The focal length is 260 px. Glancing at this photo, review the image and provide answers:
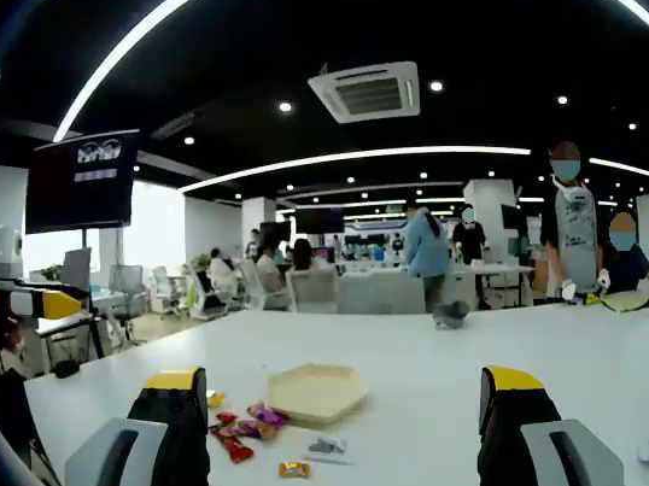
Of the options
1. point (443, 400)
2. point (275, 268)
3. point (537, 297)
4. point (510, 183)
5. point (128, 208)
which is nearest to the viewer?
point (443, 400)

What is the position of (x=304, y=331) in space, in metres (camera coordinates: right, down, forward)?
(-0.077, 0.327, 0.912)

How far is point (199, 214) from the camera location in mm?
5668

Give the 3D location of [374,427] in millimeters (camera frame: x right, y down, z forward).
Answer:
(76, 302, 332)

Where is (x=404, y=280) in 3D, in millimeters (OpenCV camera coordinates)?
(406, 190, 1242)

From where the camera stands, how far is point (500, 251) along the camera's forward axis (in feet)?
11.27

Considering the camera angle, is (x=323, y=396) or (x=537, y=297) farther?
(x=537, y=297)

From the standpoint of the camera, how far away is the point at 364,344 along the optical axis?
2.430 ft

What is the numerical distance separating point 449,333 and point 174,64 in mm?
3106

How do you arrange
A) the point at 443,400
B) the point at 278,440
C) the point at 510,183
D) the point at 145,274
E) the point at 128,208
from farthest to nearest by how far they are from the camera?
the point at 510,183 → the point at 145,274 → the point at 128,208 → the point at 443,400 → the point at 278,440

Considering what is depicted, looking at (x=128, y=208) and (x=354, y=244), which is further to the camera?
(x=354, y=244)

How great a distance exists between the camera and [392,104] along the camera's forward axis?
2239 mm

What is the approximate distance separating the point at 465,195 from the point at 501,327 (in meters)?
5.52

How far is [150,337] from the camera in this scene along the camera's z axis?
106.50 inches

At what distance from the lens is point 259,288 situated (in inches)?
92.60

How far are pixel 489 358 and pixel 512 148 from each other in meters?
4.03

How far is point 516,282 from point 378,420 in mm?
3992

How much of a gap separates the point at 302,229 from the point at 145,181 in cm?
376.9

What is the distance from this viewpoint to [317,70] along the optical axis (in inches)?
87.28

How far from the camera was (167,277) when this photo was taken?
3889mm

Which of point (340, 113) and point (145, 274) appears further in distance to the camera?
point (145, 274)

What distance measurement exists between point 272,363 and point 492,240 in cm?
535.6

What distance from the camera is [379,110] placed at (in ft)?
7.84
